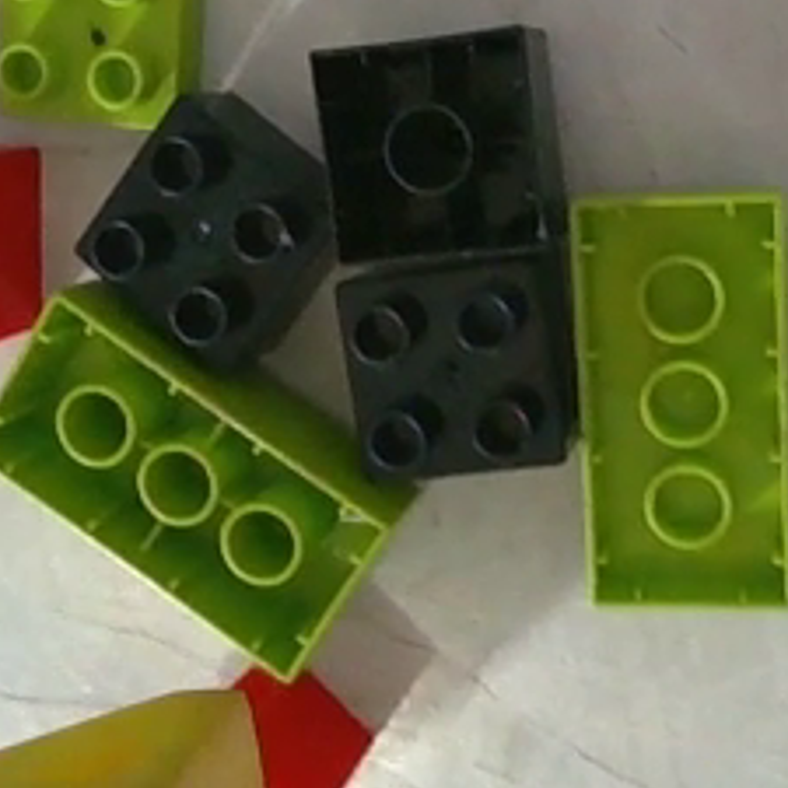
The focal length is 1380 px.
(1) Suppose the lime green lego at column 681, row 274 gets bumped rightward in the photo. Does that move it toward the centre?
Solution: No
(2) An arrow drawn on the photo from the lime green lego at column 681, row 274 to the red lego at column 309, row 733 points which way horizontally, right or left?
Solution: Left
